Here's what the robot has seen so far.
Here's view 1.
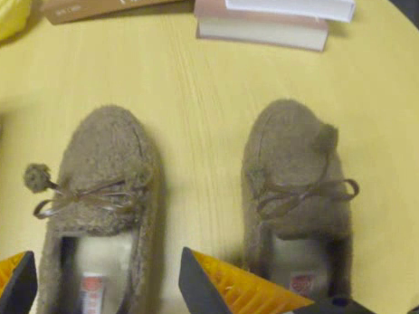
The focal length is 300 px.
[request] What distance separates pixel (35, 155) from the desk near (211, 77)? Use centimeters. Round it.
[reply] about 22 cm
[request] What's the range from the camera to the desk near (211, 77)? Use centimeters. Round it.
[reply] about 32 cm
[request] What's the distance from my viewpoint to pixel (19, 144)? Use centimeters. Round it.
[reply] about 27 cm
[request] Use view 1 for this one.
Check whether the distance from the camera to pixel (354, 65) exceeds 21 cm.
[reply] yep
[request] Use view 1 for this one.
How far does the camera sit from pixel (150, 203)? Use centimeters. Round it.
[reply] about 20 cm
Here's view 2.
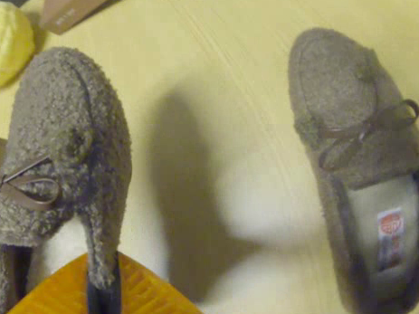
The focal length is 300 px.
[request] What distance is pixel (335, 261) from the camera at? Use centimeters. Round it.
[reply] about 21 cm
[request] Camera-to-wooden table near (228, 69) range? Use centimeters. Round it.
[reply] about 28 cm
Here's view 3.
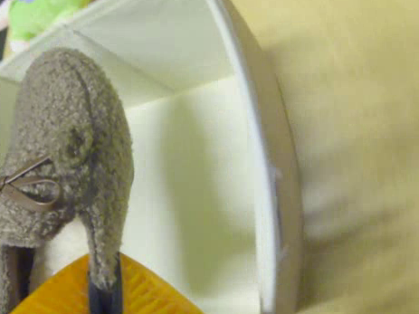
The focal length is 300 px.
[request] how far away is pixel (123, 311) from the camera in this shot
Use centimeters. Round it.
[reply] about 9 cm
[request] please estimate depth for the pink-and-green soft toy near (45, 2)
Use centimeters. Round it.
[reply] about 31 cm
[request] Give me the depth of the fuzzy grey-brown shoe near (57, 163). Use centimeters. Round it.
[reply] about 10 cm
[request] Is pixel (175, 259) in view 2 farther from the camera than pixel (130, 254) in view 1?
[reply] yep
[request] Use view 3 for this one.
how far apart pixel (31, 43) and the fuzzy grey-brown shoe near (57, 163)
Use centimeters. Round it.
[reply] about 13 cm
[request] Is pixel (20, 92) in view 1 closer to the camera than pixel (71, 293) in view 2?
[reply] nope
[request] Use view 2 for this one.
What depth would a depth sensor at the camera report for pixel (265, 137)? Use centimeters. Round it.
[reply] about 25 cm
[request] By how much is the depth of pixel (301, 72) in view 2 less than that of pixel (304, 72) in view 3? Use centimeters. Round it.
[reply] 7 cm
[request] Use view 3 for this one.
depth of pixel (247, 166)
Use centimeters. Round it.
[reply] about 26 cm
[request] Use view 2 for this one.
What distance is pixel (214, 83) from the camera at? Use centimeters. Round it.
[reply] about 28 cm
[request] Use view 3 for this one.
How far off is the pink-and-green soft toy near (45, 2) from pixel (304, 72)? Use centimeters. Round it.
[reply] about 34 cm
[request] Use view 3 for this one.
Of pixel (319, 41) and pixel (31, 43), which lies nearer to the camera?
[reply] pixel (31, 43)
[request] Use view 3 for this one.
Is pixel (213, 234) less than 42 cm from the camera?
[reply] yep
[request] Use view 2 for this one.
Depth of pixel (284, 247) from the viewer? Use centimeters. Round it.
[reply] about 22 cm
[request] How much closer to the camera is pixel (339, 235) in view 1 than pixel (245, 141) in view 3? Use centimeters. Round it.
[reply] 10 cm
